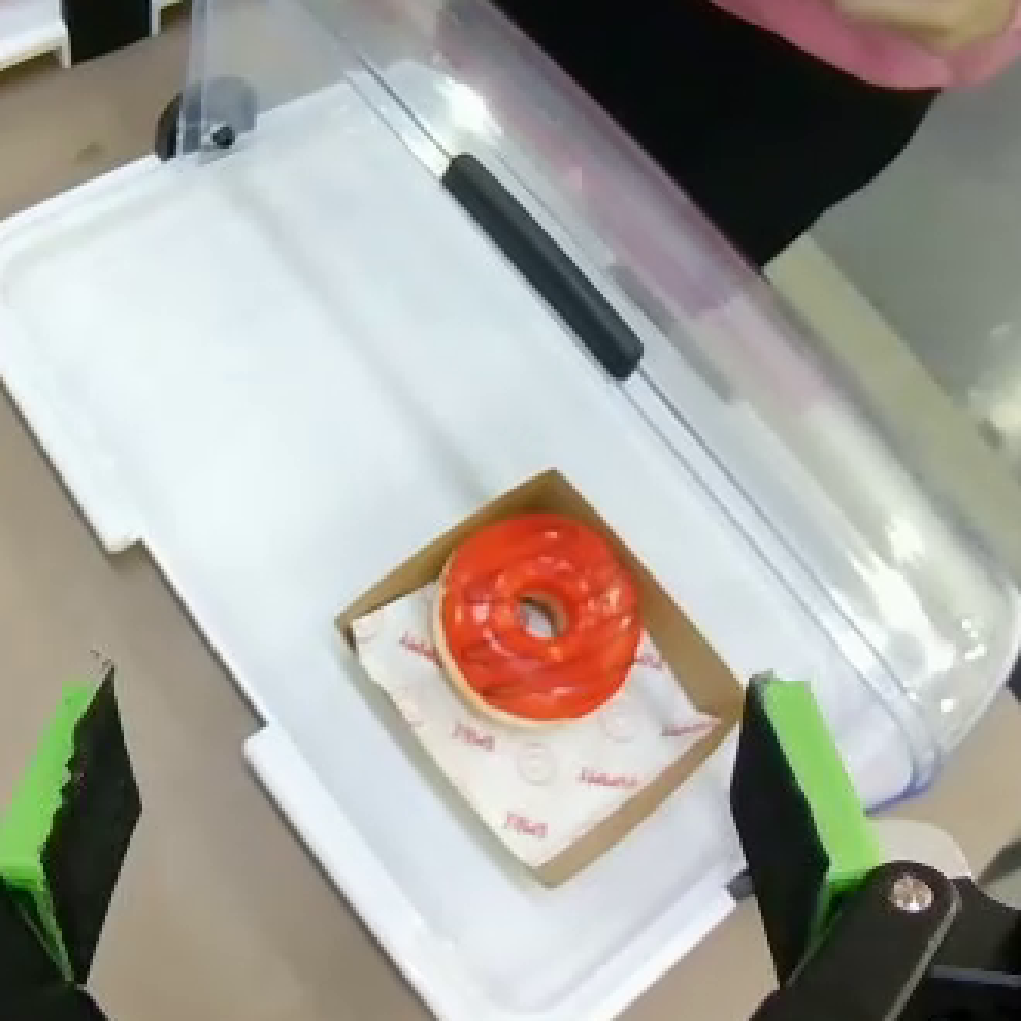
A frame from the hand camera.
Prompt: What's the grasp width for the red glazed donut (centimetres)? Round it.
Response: 9cm

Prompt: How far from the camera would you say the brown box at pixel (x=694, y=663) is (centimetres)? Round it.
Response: 48cm

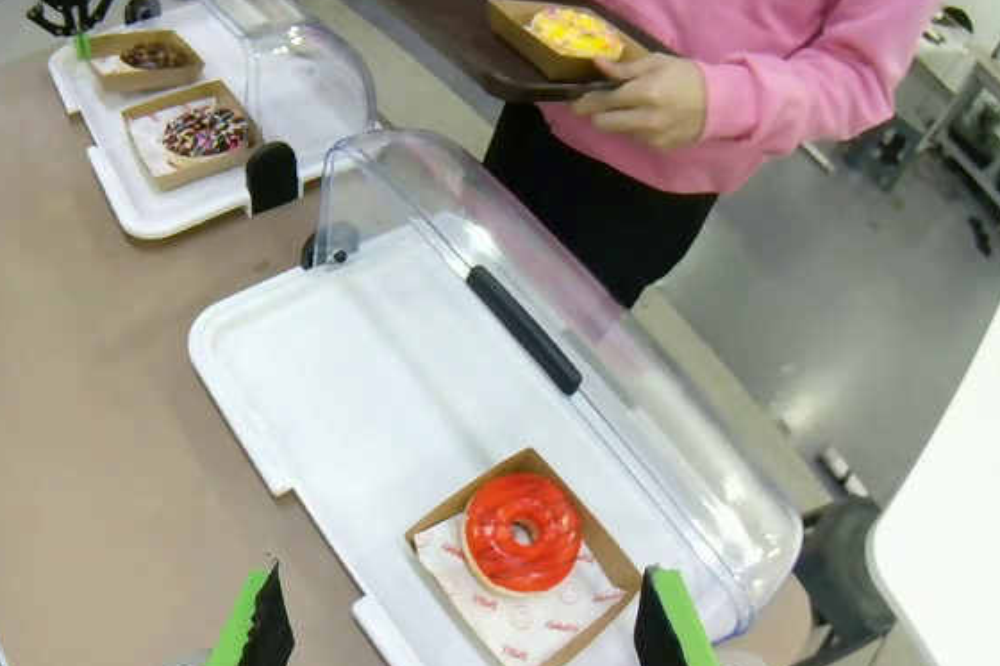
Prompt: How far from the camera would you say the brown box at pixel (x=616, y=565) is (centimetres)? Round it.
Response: 48cm

